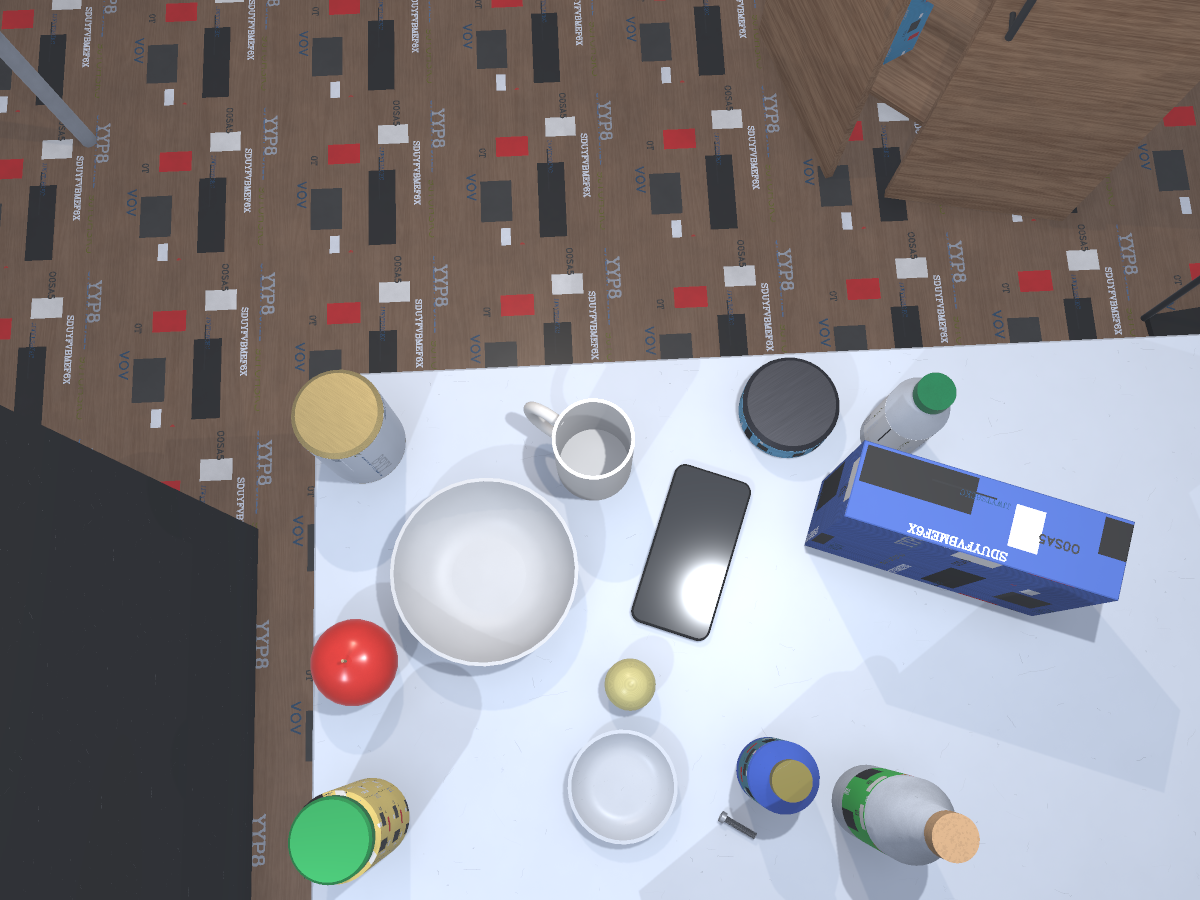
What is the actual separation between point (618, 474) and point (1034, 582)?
326 millimetres

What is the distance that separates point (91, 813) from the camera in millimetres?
1216

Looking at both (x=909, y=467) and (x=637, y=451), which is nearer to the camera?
(x=909, y=467)

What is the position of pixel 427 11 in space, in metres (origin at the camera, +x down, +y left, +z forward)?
(-0.841, 0.331, 2.091)

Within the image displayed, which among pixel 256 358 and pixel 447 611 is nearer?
pixel 447 611

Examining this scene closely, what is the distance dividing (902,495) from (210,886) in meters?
1.247

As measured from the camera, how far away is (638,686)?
0.888 metres

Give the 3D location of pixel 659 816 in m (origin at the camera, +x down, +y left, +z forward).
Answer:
(0.300, -0.049, 0.893)

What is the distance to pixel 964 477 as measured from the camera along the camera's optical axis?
80.2cm

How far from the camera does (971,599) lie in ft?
3.098

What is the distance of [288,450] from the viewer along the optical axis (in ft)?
6.243

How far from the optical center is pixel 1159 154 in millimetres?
2024

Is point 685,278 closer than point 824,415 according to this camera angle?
No

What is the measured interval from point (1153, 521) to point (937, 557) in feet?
0.861

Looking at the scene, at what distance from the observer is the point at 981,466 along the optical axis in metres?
0.970

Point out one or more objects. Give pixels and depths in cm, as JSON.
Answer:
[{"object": "box", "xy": [969, 533], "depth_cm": 79.3}, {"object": "bolt", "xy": [736, 825], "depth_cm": 89.8}]

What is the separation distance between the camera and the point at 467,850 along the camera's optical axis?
900 mm

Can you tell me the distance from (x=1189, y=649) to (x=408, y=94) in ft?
5.397
